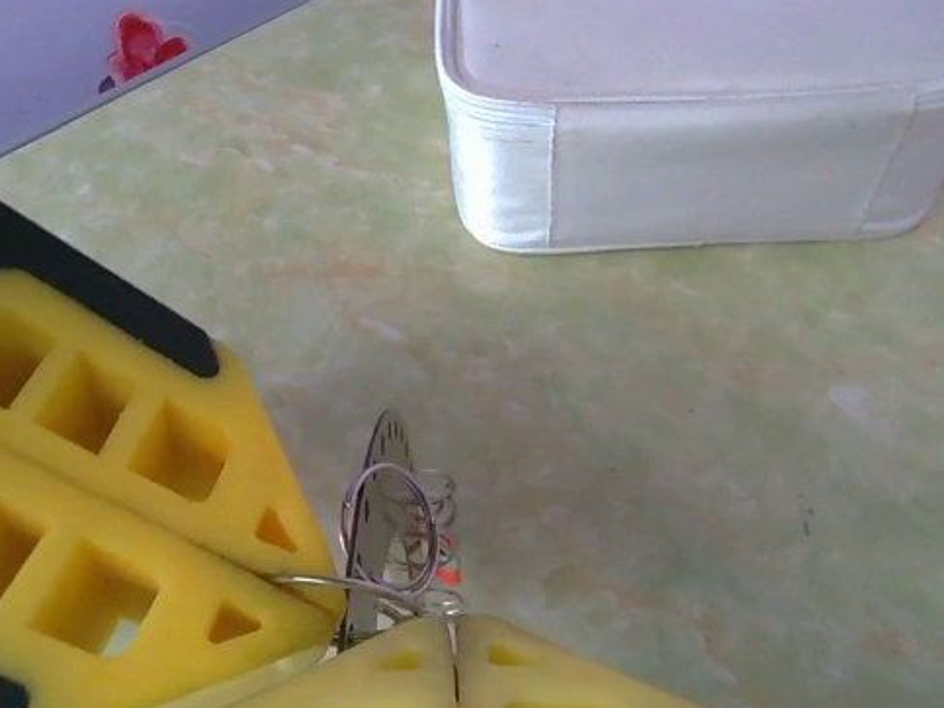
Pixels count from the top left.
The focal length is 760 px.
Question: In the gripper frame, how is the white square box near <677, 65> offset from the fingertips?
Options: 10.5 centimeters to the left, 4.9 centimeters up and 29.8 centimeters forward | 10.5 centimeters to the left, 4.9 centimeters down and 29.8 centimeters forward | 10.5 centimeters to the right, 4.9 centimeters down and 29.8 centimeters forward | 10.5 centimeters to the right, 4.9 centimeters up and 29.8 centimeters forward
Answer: 10.5 centimeters to the right, 4.9 centimeters up and 29.8 centimeters forward

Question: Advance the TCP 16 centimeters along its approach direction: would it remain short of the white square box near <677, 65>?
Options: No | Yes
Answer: Yes

